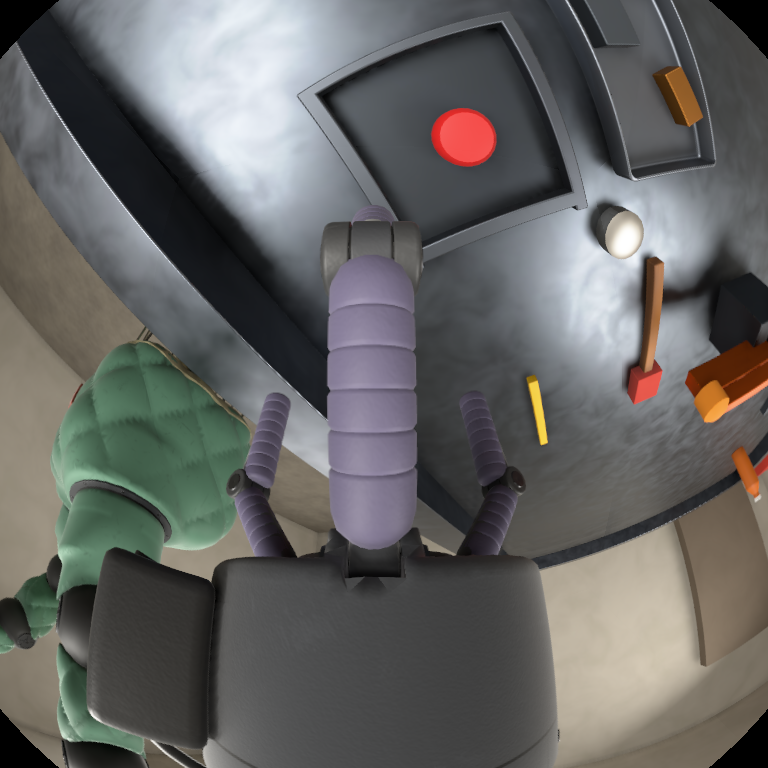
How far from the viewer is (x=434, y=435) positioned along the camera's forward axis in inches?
19.24

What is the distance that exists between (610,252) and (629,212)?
5.0 centimetres

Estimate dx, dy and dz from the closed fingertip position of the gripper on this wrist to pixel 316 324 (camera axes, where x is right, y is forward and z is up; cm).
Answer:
(-7.3, 20.4, 5.5)

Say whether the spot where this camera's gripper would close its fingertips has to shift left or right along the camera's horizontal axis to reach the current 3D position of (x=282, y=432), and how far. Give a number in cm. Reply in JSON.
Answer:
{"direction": "left", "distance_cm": 4.4}

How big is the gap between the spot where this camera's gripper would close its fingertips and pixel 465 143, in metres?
0.173

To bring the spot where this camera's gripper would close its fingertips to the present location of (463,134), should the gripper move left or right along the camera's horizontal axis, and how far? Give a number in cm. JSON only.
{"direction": "right", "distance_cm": 6.0}

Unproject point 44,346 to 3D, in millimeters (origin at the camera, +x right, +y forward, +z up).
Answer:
(-2779, 1332, 307)

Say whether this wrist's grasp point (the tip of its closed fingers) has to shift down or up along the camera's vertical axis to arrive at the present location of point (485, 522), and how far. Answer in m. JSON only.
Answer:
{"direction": "down", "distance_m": 0.063}

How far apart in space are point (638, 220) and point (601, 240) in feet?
0.167

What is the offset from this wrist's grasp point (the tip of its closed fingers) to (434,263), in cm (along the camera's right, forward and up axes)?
(5.4, 14.8, 10.6)

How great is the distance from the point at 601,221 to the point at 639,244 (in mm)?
53

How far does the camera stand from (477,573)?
0.039 meters

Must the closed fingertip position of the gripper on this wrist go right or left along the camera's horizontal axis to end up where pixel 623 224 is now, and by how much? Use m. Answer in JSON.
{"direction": "right", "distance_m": 0.241}

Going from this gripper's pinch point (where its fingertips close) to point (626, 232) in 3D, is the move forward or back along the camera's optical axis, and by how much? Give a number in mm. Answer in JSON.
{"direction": "forward", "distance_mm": 77}

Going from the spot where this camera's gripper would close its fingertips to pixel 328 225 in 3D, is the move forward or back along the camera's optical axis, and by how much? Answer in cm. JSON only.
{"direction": "back", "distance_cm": 8.7}

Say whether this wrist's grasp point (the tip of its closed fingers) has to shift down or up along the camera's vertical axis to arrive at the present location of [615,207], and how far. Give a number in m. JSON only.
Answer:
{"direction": "up", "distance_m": 0.166}

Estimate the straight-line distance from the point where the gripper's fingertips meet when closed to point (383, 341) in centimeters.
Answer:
9.1

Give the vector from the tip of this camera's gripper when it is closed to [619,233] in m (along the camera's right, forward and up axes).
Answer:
(0.239, 0.079, 0.137)

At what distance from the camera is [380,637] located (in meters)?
0.030

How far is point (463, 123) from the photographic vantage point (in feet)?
0.499
